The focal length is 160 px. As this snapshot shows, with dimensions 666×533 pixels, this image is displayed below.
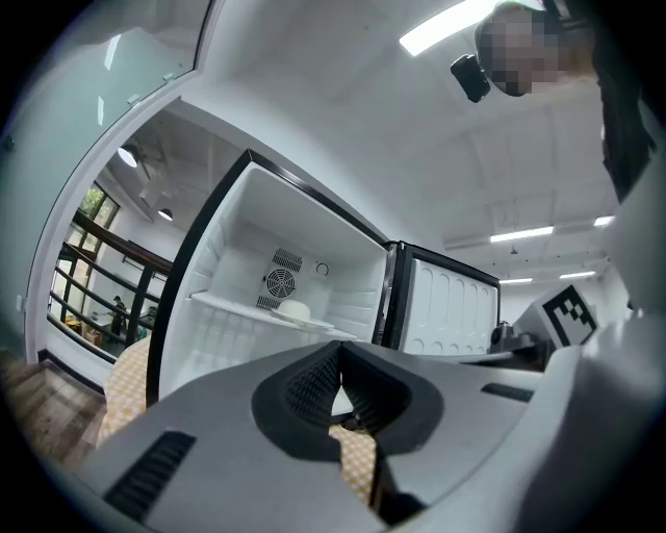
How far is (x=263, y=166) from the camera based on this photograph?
0.237 metres

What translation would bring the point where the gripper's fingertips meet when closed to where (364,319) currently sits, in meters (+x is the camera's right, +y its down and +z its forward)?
(0.065, 0.078, 0.265)

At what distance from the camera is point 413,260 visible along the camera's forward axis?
36.7cm

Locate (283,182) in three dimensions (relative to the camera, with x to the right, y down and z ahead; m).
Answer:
(-0.094, -0.151, 0.258)

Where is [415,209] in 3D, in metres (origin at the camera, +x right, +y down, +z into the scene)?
(1.527, -1.073, 2.705)

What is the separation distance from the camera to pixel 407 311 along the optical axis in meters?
0.334

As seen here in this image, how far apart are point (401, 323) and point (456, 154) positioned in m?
3.043

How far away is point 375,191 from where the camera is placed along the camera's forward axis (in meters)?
2.016

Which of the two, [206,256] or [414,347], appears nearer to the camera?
[206,256]

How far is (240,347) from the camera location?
350 mm

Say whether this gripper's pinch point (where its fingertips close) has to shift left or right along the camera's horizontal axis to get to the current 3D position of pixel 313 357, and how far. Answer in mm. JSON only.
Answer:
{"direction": "left", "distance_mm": 20}

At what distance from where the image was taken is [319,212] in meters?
0.318

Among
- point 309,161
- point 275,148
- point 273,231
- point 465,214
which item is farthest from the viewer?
point 465,214

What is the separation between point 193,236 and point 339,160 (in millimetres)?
1927

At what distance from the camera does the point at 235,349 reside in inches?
13.44

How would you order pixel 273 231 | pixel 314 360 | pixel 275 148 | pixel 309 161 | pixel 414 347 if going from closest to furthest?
pixel 314 360 → pixel 414 347 → pixel 273 231 → pixel 275 148 → pixel 309 161

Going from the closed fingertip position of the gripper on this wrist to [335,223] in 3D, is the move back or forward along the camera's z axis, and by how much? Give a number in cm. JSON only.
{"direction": "forward", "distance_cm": 23.2}

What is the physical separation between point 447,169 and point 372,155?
4.523ft

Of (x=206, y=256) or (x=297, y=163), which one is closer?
(x=206, y=256)

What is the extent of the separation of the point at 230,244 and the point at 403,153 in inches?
113.48

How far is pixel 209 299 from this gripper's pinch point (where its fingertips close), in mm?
250

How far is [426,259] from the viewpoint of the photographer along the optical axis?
0.376 meters

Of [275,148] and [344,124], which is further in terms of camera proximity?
[344,124]

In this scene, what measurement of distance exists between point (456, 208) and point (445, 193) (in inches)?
19.82

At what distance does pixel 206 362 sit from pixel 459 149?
3406mm

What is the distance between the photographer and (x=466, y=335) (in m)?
0.337

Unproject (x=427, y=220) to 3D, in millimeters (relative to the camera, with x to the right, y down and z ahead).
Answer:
(1962, -984, 3014)
